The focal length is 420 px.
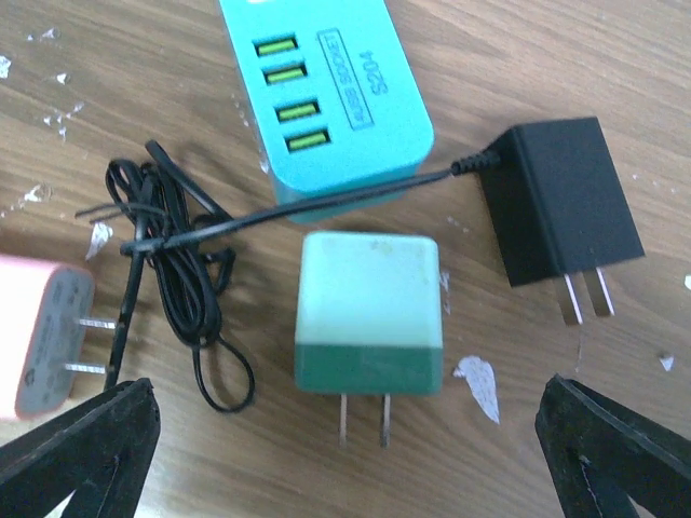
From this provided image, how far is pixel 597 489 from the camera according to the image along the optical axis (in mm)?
79

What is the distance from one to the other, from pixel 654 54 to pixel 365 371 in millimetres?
180

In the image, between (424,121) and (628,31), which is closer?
(424,121)

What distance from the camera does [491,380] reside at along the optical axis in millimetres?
142

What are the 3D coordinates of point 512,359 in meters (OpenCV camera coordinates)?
(0.057, 0.034, 0.144)

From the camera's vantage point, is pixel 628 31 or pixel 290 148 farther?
pixel 628 31

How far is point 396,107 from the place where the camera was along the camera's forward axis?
12.3 cm

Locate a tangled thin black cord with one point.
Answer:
(174,260)

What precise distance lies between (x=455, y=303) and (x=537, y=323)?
3.0 centimetres

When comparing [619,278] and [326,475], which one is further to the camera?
[619,278]

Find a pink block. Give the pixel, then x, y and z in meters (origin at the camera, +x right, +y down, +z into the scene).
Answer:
(38,340), at (-0.079, 0.021, 0.107)

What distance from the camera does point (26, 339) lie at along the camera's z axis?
10.4 cm

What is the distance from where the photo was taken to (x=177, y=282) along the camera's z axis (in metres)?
0.126

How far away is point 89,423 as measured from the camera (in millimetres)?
72

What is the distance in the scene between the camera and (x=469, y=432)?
0.138 m

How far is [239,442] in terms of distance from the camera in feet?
0.428

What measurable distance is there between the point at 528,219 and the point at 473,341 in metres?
0.044

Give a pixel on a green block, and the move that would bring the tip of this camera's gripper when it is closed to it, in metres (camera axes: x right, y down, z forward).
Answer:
(369, 313), offset (0.006, -0.019, 0.019)

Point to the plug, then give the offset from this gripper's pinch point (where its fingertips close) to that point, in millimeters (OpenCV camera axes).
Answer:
(561, 199), offset (64, -52, 31)

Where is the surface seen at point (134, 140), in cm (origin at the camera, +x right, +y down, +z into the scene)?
(-7.3, -4.1, 14.5)

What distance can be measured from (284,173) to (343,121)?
0.076 feet
